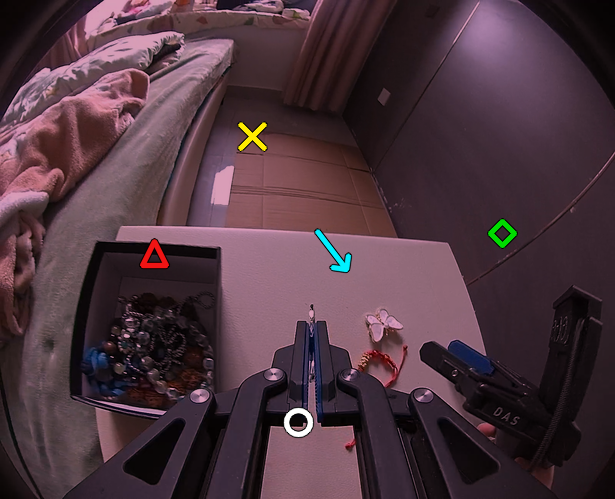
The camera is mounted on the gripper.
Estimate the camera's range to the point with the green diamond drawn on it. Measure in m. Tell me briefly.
Estimated at 0.494 meters.
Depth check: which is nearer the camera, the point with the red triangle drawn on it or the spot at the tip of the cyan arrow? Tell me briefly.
Going with the point with the red triangle drawn on it.
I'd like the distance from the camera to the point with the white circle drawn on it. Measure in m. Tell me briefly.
About 0.063 meters.
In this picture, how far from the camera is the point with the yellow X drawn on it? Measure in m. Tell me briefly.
I'd say 1.056 meters.
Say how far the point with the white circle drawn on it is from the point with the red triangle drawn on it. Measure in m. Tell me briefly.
Just about 0.150 meters.
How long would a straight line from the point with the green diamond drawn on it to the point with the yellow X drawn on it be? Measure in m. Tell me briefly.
Roughly 1.159 meters in a straight line.
